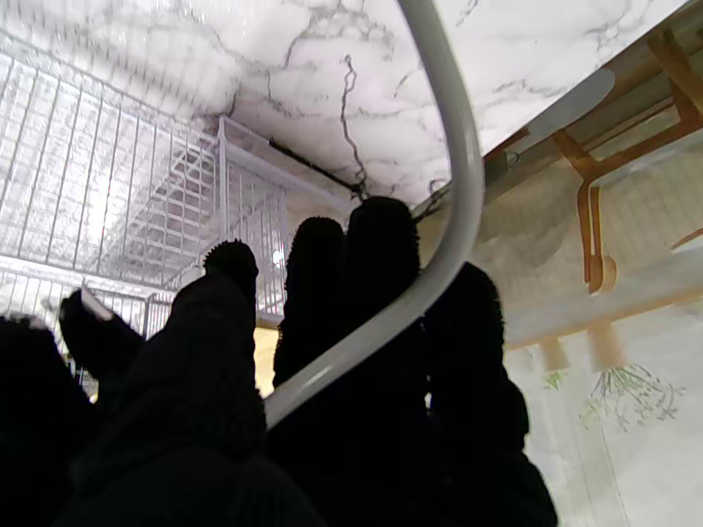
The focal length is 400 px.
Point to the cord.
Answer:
[464,186]

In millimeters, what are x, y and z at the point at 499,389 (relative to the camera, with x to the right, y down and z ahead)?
(35, 30, 100)

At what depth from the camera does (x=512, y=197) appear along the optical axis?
65.5 cm

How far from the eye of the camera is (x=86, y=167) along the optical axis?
342 mm

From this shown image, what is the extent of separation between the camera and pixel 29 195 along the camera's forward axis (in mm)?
357

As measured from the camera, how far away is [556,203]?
593 mm

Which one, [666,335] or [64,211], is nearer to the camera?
[64,211]

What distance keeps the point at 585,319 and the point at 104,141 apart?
0.553 meters

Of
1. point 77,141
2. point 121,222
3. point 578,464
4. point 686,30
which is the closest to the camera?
point 77,141

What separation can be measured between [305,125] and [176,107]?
10.9 cm

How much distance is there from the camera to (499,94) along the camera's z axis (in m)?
0.366

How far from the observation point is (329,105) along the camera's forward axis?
0.341 metres

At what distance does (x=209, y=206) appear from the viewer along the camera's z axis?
42.5 cm

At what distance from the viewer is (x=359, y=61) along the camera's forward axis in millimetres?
310

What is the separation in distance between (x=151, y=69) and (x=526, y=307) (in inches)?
20.61

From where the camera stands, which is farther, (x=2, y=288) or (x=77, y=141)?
(x=2, y=288)

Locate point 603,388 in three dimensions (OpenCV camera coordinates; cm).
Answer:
(27.8, 14.0, 47.6)

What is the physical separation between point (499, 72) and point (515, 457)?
32.9 centimetres
